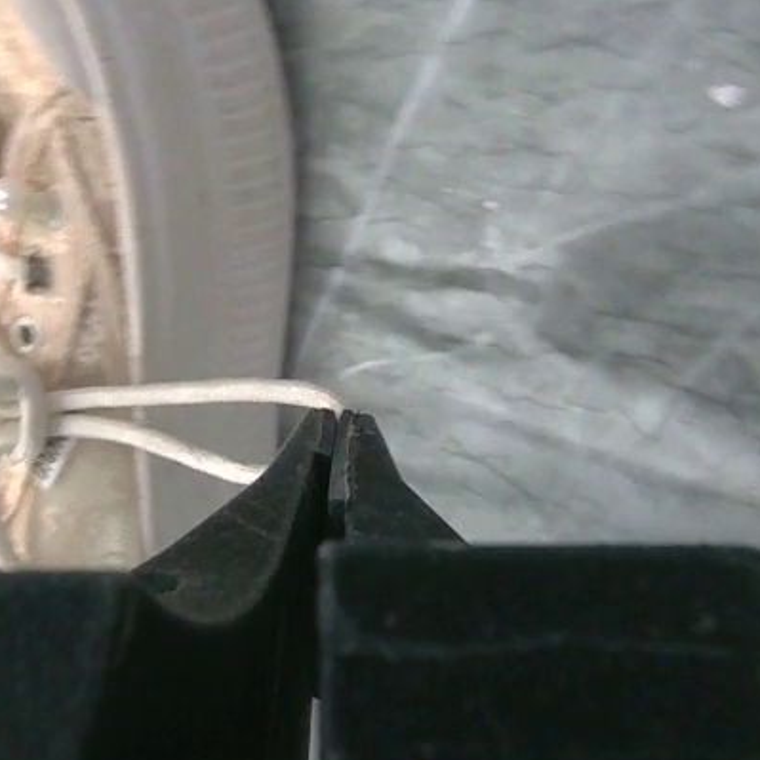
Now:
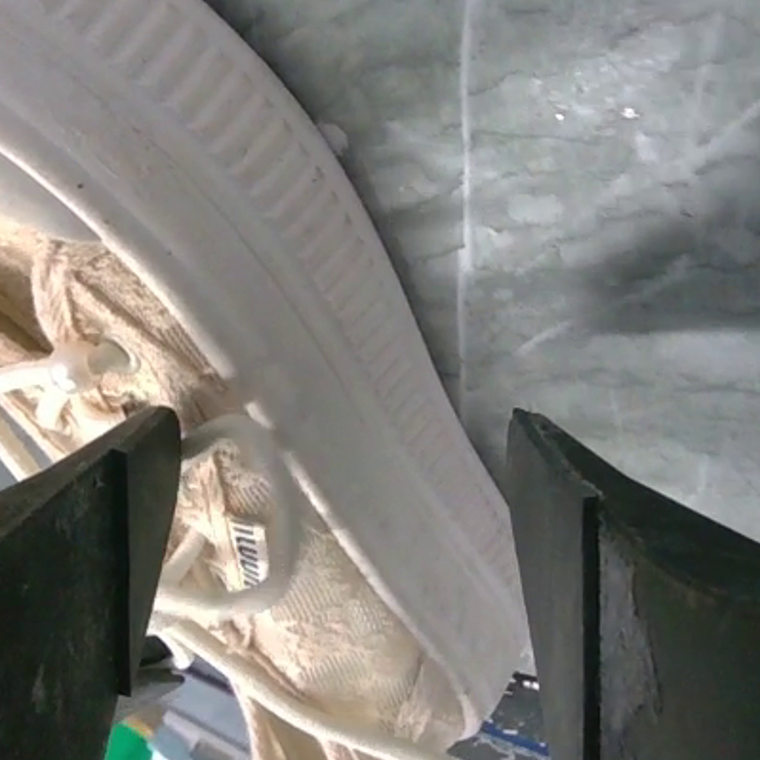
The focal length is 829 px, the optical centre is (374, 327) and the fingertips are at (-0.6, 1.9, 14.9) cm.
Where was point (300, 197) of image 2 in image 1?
[255, 166]
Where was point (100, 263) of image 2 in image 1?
[85, 123]
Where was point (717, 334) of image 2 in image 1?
[485, 407]
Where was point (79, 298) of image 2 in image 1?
[52, 142]
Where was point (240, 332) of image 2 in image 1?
[157, 232]
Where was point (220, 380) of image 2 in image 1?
[121, 262]
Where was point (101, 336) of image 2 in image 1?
[47, 185]
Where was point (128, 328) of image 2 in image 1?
[74, 187]
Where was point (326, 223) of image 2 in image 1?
[263, 198]
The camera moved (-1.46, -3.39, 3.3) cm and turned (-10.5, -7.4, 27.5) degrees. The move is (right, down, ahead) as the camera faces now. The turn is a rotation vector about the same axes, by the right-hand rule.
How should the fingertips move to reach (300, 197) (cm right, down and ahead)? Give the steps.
In image 1: (255, 166)
Lens distortion: small
Corrected for the turn = (255, 166) rotated by (10.5, 7.4, -27.5) degrees = (257, 62)
Disparity in y = 62 − 197 = -135 px
Pixels from centre = 62 − 327 = -265 px
Depth = (focal length × move down − pixels from centre × move ahead) / disparity = (829 × (-3.39) − (-265) × 3.3) / (-135) = (-2810.31 − (-874.5)) / (-135) = -1935.81 / (-135) = 14.3 cm
Right of the camera = (x − centre x) × depth / focal length = (300 − 374) × 14.3 / 829 = -1.3 cm
Down from the camera = (y − centre y) × depth / focal length = (197 − 327) × 14.3 / 829 = -2.2 cm
From the fingertips = (right, down, depth) − fingertips = (-1.3, -2.2, 14.3) − (-0.6, 1.9, 14.9) = (-0.7, -4.1, -0.6) cm
Between the fingers? no
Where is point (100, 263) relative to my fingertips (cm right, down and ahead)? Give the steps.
In image 1: (85, 123)
Lens distortion: small
Corrected for the turn = (85, 123) rotated by (10.5, 7.4, -27.5) degrees = (90, 108)
Disparity in y = 108 − 263 = -155 px
Pixels from centre = 108 − 327 = -219 px
Depth = (focal length × move down − pixels from centre × move ahead) / disparity = (829 × (-3.39) − (-219) × 3.3) / (-155) = (-2810.31 − (-722.7)) / (-155) = -2087.61 / (-155) = 13.5 cm
Right of the camera = (x − centre x) × depth / focal length = (100 − 374) × 13.5 / 829 = -4.5 cm
Down from the camera = (y − centre y) × depth / focal length = (263 − 327) × 13.5 / 829 = -1.0 cm
From the fingertips = (right, down, depth) − fingertips = (-4.5, -1.0, 13.5) − (-0.6, 1.9, 14.9) = (-3.9, -2.9, -1.4) cm
Between the fingers? no
